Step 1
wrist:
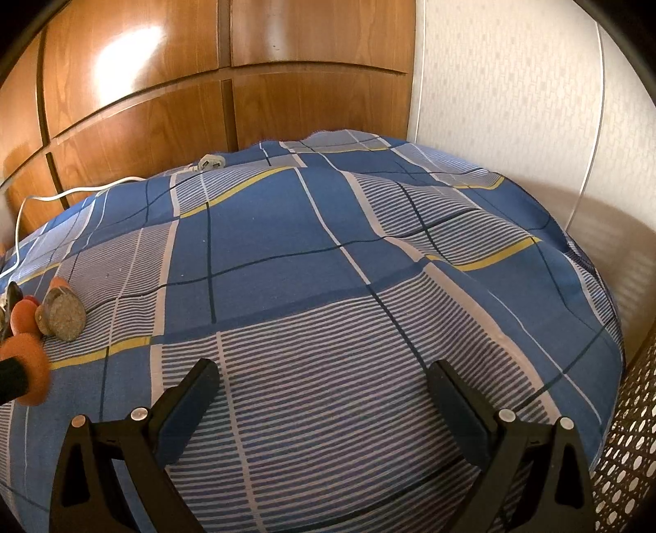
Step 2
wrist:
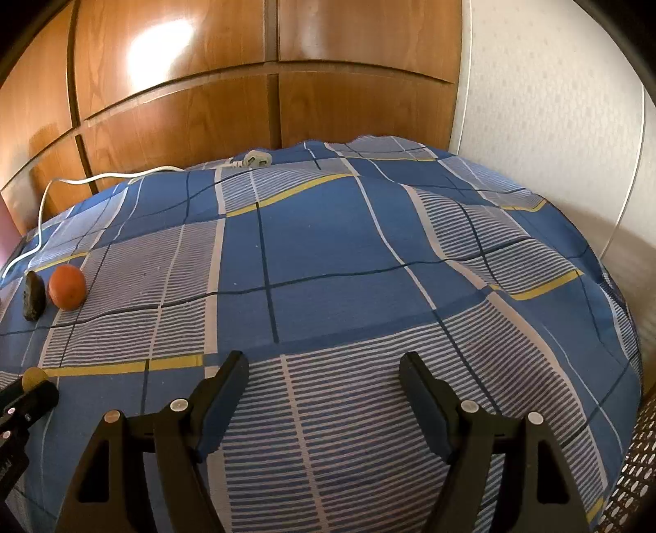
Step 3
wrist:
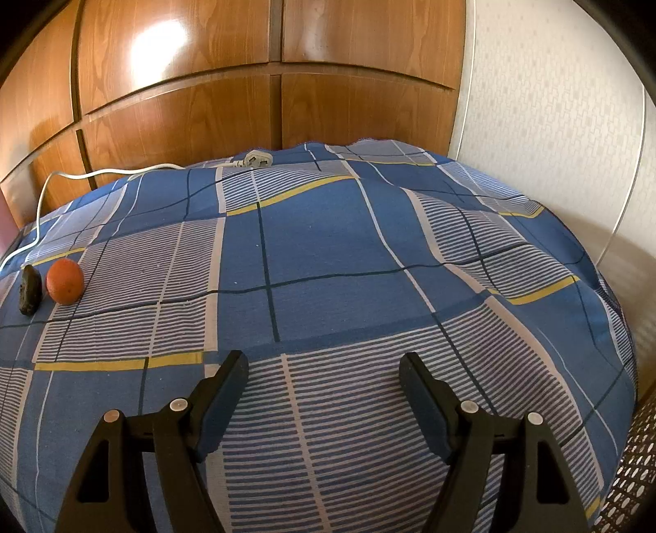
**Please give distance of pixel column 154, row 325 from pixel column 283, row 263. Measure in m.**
~0.097 m

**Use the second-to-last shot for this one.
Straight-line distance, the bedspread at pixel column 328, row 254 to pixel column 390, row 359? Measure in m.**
~0.090 m

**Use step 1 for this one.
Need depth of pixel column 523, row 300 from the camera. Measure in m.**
~0.138 m

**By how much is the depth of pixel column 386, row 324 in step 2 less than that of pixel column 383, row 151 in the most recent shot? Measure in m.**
0.258 m

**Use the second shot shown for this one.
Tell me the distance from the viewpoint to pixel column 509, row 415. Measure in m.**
~0.089 m

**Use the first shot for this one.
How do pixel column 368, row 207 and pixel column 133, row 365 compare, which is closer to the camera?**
Pixel column 133, row 365

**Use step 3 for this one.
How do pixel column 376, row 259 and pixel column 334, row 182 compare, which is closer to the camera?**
Pixel column 376, row 259

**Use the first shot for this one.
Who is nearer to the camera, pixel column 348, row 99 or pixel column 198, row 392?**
Pixel column 198, row 392

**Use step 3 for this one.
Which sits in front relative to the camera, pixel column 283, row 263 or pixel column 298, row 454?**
Pixel column 298, row 454

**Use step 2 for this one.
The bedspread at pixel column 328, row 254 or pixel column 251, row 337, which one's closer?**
Pixel column 251, row 337

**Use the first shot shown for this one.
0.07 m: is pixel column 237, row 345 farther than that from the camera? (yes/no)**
Yes

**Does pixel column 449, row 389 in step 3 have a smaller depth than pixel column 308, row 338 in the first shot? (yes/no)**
Yes

